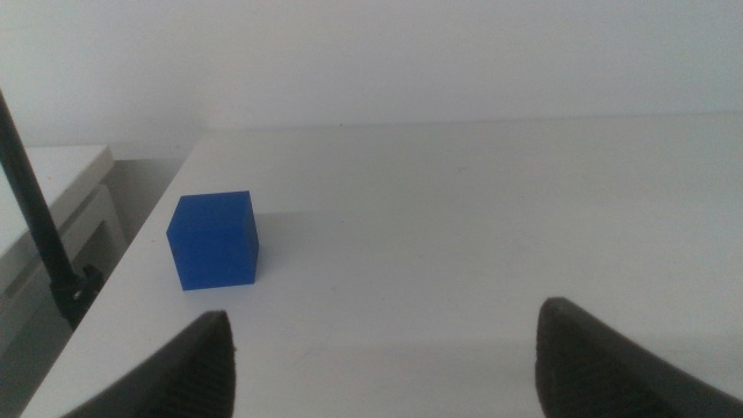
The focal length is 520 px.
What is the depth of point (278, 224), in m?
0.457
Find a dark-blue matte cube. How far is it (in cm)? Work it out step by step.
Pixel: (213, 233)
Opposite edges: (208, 194), (217, 286)
Span in the image = sqrt((217 - 208)^2 + (286 - 194)^2) = 92 px
Real span: about 6.9 cm
Depth = focal length * real span / span in the image = 520 * 6.9 / 92 = 39.0 cm
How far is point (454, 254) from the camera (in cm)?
40.6
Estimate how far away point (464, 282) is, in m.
0.376
